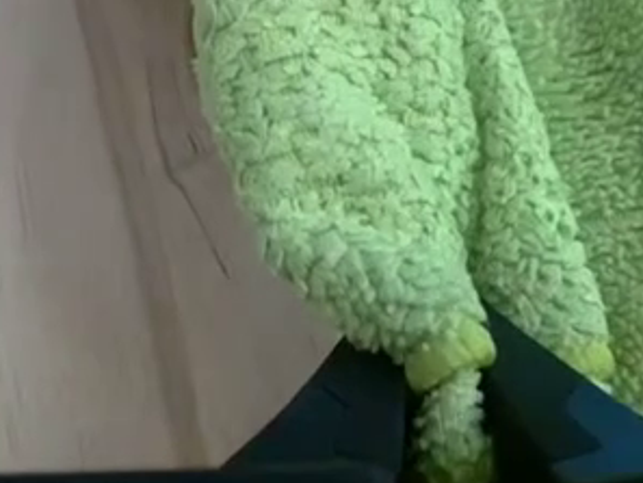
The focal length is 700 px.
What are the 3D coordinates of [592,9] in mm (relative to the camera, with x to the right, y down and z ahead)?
(50, -43, 126)

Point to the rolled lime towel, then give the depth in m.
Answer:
[397, 96], 0.105 m

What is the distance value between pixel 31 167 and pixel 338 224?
9.1 centimetres

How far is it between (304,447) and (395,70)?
0.062m

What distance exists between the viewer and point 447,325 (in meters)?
0.084

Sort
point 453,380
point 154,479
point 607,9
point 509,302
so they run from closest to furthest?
point 154,479 → point 453,380 → point 509,302 → point 607,9

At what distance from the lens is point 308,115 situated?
101 mm

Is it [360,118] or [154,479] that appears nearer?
[154,479]

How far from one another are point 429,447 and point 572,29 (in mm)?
85

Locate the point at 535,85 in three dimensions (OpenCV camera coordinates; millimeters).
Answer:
(39, -28, 125)

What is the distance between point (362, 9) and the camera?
0.350 ft

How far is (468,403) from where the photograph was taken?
7.9cm

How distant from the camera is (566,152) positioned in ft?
0.399

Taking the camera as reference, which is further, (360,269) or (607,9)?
(607,9)

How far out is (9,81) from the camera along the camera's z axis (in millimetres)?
162

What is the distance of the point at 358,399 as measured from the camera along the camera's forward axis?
7.2cm

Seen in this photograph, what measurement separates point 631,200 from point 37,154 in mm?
123

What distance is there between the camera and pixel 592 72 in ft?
0.407
